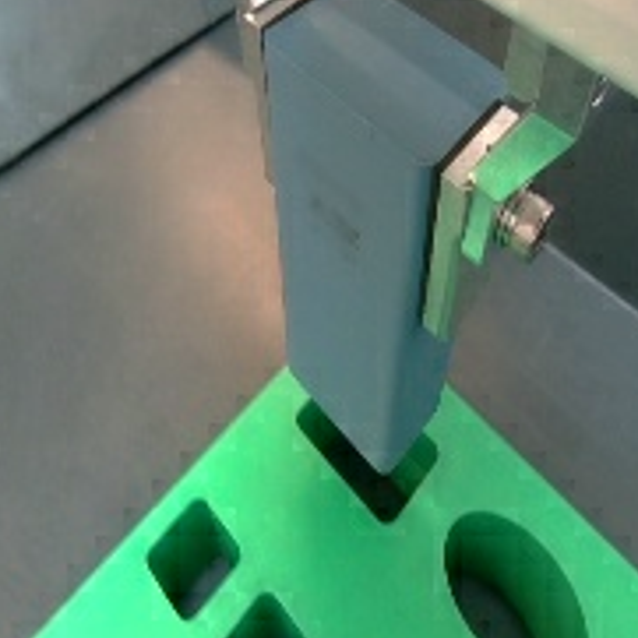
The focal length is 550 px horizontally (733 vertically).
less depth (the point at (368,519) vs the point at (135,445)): point at (368,519)
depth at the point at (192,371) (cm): 30.1
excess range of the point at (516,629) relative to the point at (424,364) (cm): 7.8
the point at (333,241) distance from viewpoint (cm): 14.2
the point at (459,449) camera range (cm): 22.2
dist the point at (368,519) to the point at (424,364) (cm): 7.2
